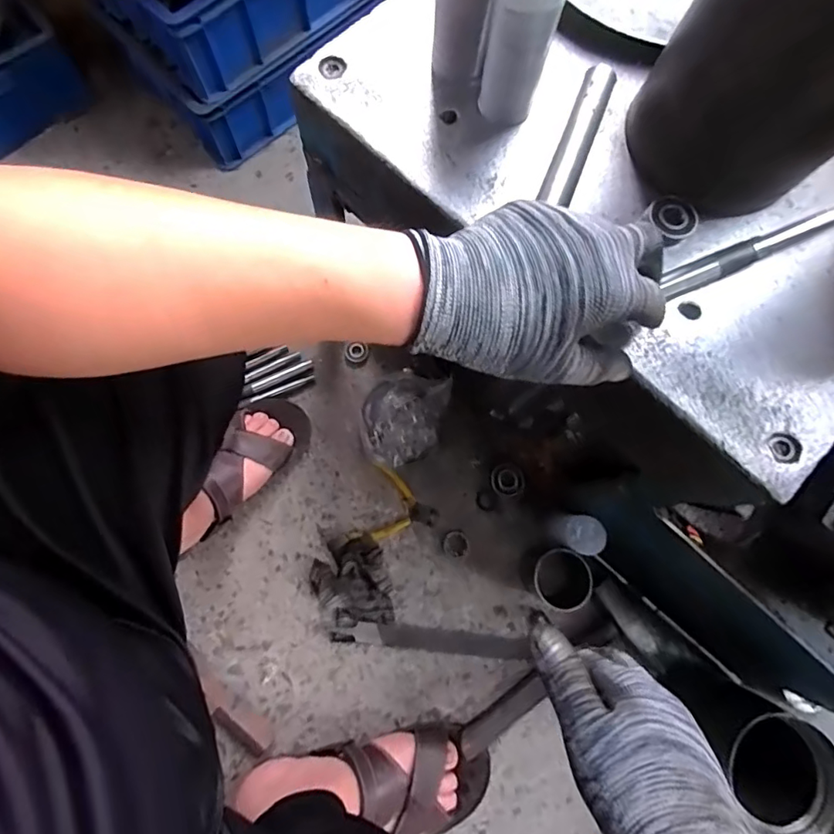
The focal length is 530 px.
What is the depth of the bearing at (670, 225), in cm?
38.2
